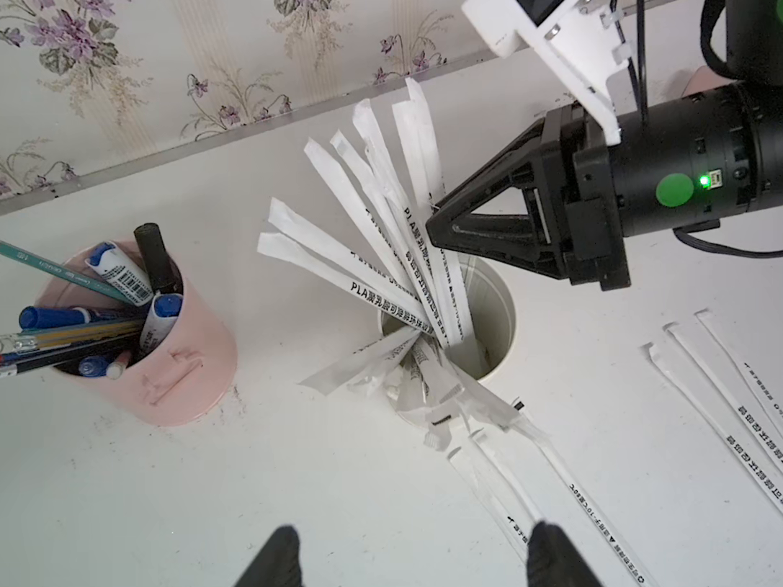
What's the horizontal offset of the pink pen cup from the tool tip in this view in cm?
left: 17.2

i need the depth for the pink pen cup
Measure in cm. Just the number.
32.9

